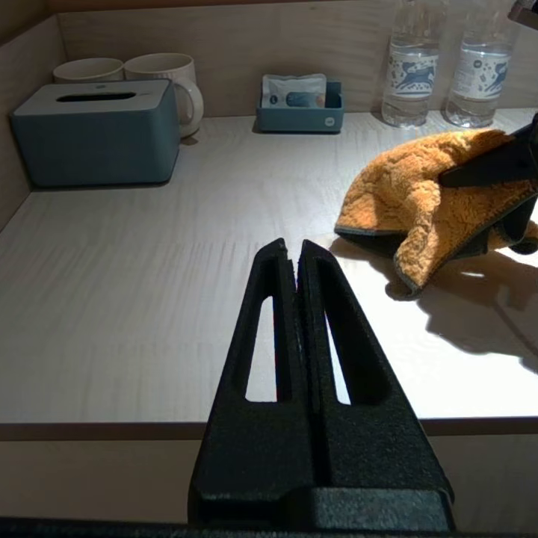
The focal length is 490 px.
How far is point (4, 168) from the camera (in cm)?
51.0
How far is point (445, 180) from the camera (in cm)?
37.4
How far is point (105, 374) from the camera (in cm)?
34.6
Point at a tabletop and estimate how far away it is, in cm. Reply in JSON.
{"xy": [106, 298], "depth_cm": 41.2}
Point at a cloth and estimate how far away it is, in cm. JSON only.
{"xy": [427, 195], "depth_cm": 37.8}
